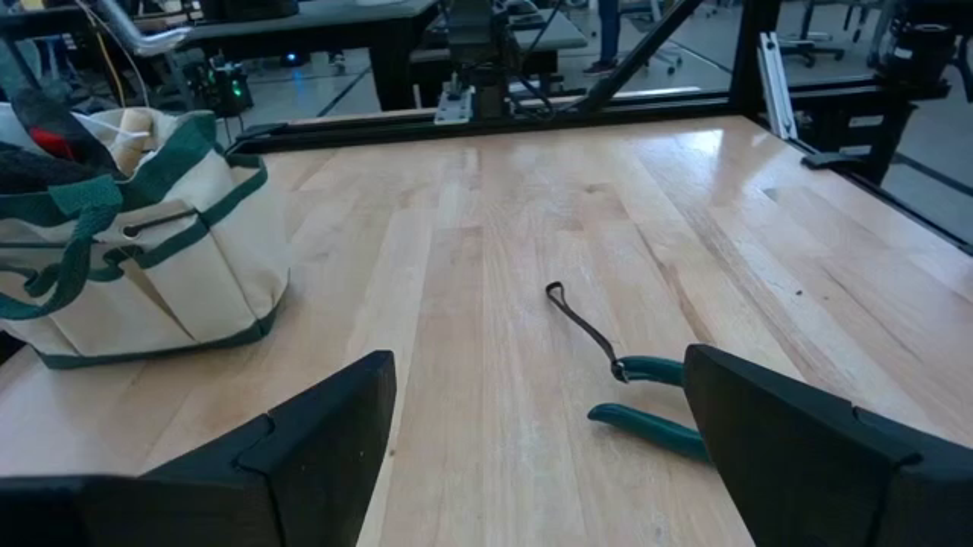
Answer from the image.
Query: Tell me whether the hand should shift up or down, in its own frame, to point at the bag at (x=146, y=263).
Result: Down
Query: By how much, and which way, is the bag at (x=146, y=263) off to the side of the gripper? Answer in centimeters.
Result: Left: 19.8 cm
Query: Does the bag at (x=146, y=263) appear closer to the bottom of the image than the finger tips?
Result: No
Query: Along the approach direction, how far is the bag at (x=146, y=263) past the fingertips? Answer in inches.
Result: 6.1 in
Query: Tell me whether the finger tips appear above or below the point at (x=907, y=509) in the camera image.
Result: Above
